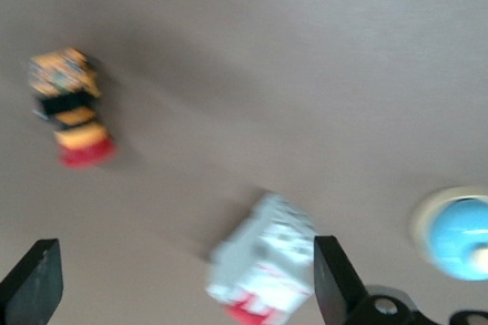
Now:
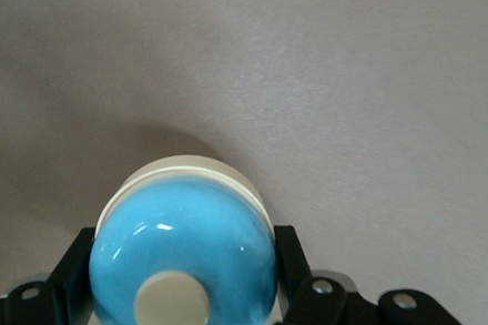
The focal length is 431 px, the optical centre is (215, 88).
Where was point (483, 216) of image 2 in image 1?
[444, 10]
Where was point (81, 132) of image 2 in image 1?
[157, 6]
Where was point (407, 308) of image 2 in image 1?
on the gripper
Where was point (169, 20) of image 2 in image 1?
out of view
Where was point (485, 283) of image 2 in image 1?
[454, 58]
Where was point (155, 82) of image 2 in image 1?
out of view
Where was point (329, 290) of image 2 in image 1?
on the gripper
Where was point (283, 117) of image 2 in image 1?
out of view
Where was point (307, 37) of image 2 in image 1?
out of view
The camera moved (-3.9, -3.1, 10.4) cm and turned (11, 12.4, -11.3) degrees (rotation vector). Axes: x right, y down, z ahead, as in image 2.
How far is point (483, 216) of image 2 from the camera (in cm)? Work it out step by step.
Same point in image 1: (444, 10)
Lens distortion: small
Corrected for the turn = (444, 10) rotated by (-11, -12.4, 11.3) degrees = (336, 130)
Parallax in x = 336 − 483 = -147 px
Pixels from centre = 336 − 215 = 121 px
Depth = (focal length × move right − pixels from centre × move ahead) / parallax = (431 × (-3.9) − 121 × 10.4) / (-147) = (-1680.9 − 1258.4) / (-147) = -2939.3 / (-147) = 20.0 cm
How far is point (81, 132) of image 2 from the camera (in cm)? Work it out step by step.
Same point in image 1: (157, 6)
Lens distortion: small
Corrected for the turn = (157, 6) rotated by (-11, -12.4, 11.3) degrees = (70, 68)
Parallax in y = 68 − 132 = -64 px
Pixels from centre = 68 − 88 = -20 px
Depth = (focal length × move down − pixels from centre × move ahead) / parallax = (431 × (-3.1) − (-20) × 10.4) / (-64) = (-1336.1 − (-208)) / (-64) = -1128.1 / (-64) = 17.6 cm
